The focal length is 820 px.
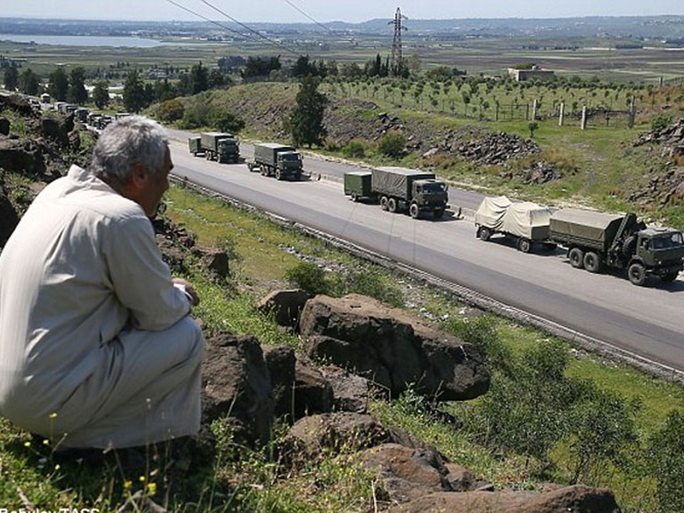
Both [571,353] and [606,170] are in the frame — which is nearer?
[571,353]

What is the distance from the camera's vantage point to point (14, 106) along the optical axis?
2907 cm

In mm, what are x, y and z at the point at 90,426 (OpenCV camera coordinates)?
(-1413, 953, 4600)

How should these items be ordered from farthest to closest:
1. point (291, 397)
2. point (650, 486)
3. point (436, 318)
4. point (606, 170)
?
point (606, 170) > point (436, 318) > point (650, 486) > point (291, 397)

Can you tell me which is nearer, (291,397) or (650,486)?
(291,397)

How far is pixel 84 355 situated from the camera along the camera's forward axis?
4.43m

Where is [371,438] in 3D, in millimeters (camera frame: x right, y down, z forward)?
(254, 1576, 7111)

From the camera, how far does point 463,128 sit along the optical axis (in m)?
63.7

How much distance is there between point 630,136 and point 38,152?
4475 centimetres

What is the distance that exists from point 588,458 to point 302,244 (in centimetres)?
2325

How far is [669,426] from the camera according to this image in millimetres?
15191

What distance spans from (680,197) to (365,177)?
16.5 meters

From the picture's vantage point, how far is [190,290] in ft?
17.7

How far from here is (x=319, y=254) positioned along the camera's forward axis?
3499cm

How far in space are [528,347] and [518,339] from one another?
0.95 m

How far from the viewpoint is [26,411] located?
443cm

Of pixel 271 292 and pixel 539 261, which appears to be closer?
pixel 271 292

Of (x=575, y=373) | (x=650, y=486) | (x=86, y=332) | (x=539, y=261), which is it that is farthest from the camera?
(x=539, y=261)

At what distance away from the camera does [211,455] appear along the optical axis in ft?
17.7

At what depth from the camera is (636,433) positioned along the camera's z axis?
17335mm

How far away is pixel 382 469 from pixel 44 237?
10.4 feet

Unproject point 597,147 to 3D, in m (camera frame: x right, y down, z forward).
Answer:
(16.81, -7.14, 54.38)

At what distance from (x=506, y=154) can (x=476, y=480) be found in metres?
51.4
